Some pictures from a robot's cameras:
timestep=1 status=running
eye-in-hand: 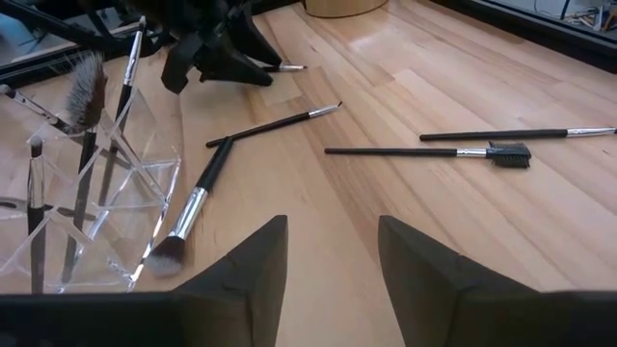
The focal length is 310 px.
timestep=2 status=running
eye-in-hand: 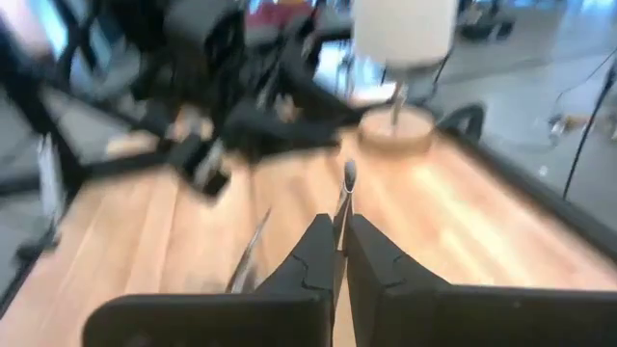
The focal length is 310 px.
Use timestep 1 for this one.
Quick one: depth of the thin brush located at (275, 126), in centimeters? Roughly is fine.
30cm

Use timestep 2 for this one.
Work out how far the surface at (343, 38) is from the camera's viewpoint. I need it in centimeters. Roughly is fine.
92cm

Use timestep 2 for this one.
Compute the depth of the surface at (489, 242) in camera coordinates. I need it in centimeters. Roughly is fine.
40cm

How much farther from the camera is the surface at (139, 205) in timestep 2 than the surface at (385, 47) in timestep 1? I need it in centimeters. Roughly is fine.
16cm

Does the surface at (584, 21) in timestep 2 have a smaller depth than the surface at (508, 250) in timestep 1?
nope

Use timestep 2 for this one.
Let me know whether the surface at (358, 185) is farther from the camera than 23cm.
yep

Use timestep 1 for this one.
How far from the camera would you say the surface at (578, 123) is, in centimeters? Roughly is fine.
24cm

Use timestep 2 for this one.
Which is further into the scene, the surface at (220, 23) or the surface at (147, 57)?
the surface at (147, 57)

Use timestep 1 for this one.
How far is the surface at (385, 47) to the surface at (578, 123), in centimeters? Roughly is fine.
22cm

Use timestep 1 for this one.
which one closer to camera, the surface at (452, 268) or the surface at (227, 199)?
the surface at (452, 268)

